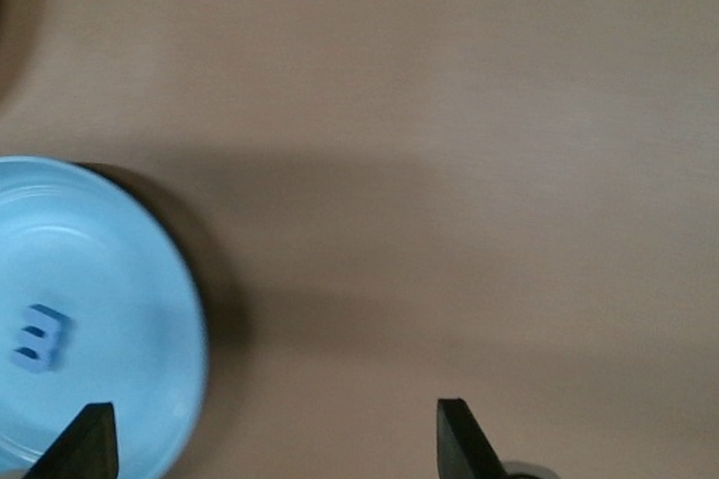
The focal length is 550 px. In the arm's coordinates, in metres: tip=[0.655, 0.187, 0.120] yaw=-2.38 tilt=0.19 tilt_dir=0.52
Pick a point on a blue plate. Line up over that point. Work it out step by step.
Blue plate: at (33, 295)
Where the gripper would land: (334, 306)
Gap right in the picture ≈ -0.171 m
Gap up in the picture ≈ 0.003 m
Picture right, in the arm's axes = (cos(yaw), sin(yaw)) = (cos(-2.38), sin(-2.38)) = (-0.724, -0.690)
Picture up, in the arm's axes = (-sin(yaw), cos(yaw)) = (0.690, -0.724)
Move = gap right × picture right + gap up × picture up = -0.171 × (-0.724, -0.690) + 0.003 × (0.690, -0.724) = (0.126, 0.116) m
Target = tip + move = (0.655, 0.187) + (0.126, 0.116) = (0.781, 0.303) m
Length of the move = √(0.126² + 0.116²) = 0.171 m
Lined up before moving (within 0.02 m)? 0.171 ≥ 0.02, so no
